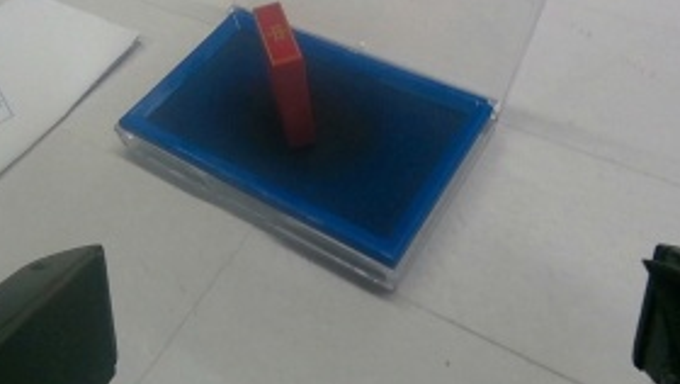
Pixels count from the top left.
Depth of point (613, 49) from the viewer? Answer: 251 mm
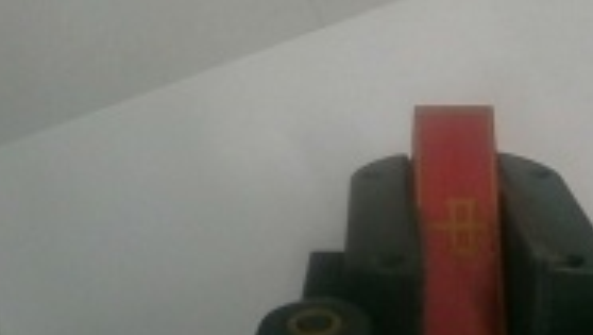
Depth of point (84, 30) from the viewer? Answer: 158 mm
